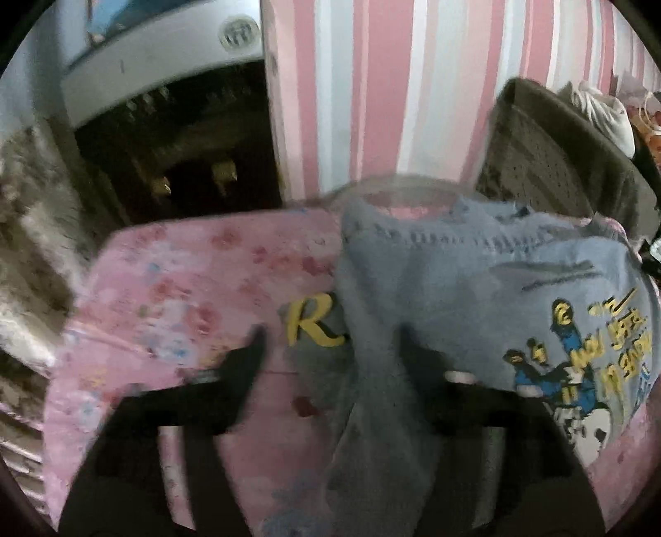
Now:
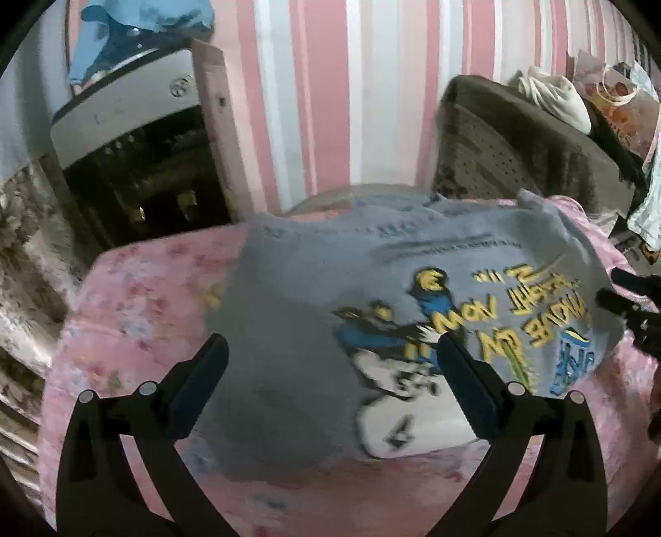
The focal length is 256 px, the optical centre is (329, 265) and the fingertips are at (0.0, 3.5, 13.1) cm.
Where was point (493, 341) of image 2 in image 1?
[607, 378]
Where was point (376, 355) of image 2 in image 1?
[548, 405]
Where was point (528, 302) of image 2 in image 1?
[619, 336]
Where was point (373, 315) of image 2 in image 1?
[532, 357]
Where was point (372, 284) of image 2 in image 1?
[522, 319]
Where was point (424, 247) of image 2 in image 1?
[550, 274]
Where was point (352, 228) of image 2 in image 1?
[470, 239]
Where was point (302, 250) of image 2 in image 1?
[427, 263]
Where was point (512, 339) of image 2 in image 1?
[615, 375]
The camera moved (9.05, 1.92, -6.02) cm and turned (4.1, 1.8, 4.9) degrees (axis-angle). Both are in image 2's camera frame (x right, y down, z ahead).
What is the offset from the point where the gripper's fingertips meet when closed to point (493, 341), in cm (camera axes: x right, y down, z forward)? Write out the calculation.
Match in image 1: (607, 378)
Lens distortion: too large to triangulate
Estimated depth ~ 14.0 cm
Right of the camera ~ 10.9 cm
Down from the camera ~ 5.1 cm
From the fingertips = (right, down, depth) - fingertips = (10.9, 5.1, 14.0) - (0.0, 3.5, 13.1) = (10.9, 1.6, 0.9) cm
If I closed now, would that point be between the fingertips? no
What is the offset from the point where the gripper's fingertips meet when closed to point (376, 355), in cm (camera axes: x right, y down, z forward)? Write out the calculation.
Match in image 1: (548, 405)
Lens distortion: too large to triangulate
Estimated depth ~ 14.4 cm
Right of the camera ~ 2.8 cm
Down from the camera ~ 5.4 cm
From the fingertips = (right, down, depth) - fingertips = (2.8, 5.4, 14.4) - (0.0, 3.5, 13.1) = (2.8, 1.9, 1.3) cm
If I closed now, would that point be between the fingertips? no
